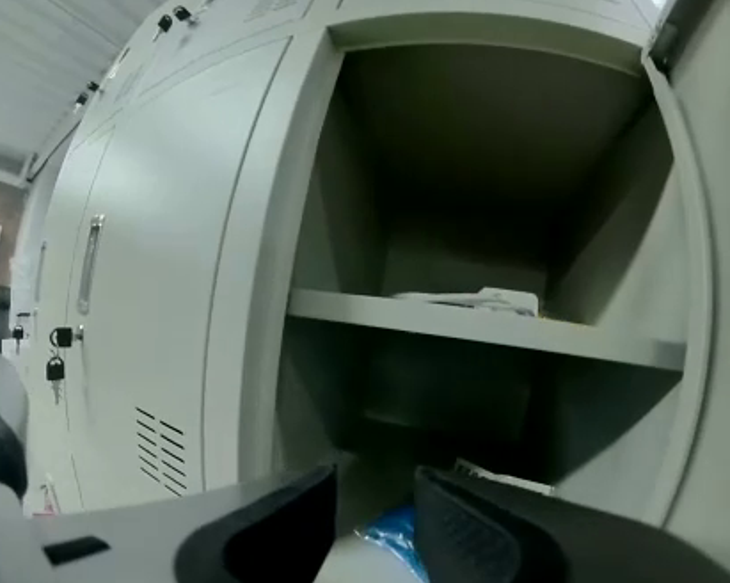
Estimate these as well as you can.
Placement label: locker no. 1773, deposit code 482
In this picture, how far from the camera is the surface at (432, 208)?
Around 55cm.
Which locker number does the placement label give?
The label gives locker number 1773.
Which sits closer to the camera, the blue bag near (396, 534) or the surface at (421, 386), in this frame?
The blue bag near (396, 534) is the nearer one.
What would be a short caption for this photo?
Gripper facing an open metal locker
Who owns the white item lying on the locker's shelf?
Can't tell from the photo.
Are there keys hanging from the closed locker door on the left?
Yes, they are.
